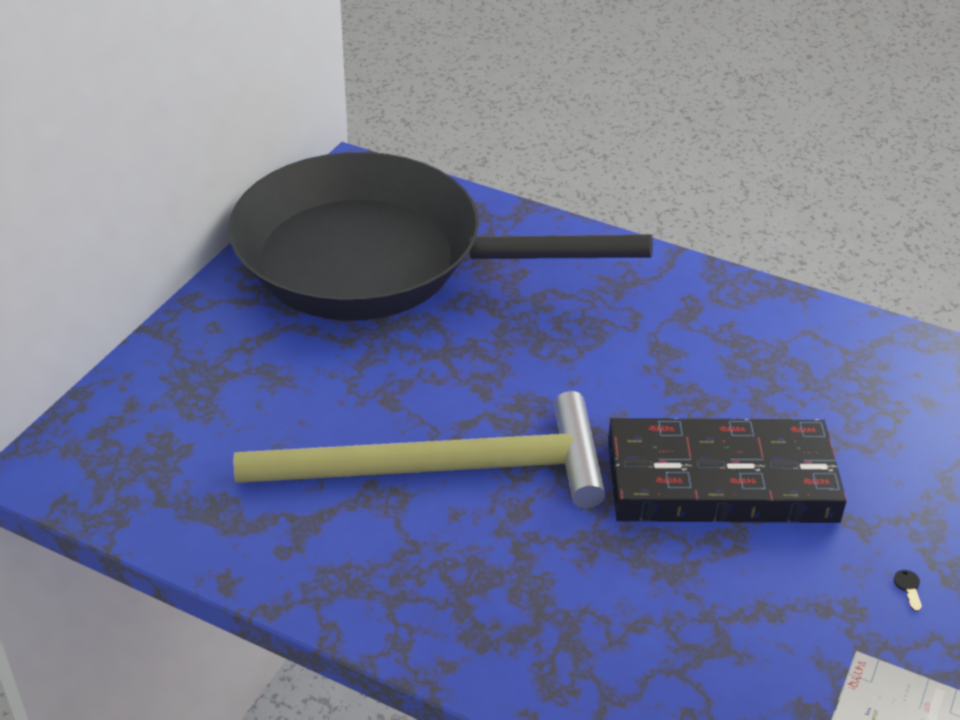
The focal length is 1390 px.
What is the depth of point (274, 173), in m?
1.40
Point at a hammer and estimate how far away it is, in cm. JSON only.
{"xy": [446, 456], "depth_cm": 113.7}
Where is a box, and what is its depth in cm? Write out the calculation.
Pixel: (724, 470)
Edge pixels: (611, 469), (838, 471)
Span in the image = sqrt((838 - 611)^2 + (471 - 469)^2) = 227 px
Real span ≈ 18.3 cm
Depth = focal length * real span / span in the image = 1390 * 18.3 / 227 = 112.1 cm
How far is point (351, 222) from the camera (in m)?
1.41
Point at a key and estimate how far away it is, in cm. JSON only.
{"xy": [908, 586], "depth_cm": 106.7}
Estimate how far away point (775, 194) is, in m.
2.67
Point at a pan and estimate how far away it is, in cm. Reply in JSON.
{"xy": [378, 235], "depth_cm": 139.0}
